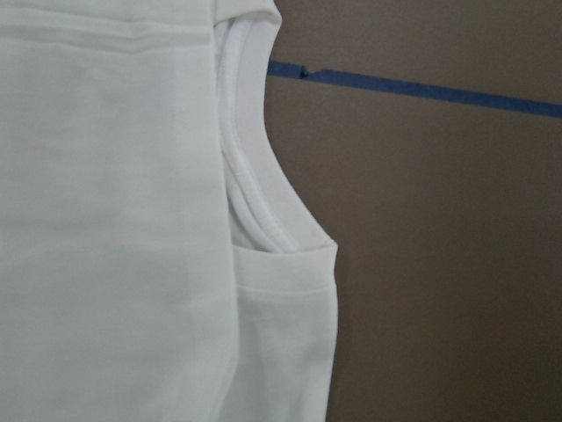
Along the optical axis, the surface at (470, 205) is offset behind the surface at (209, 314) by 0.05 meters.
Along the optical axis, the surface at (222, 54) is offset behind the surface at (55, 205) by 0.04 meters.
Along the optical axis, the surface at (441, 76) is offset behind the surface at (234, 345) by 0.07 meters.
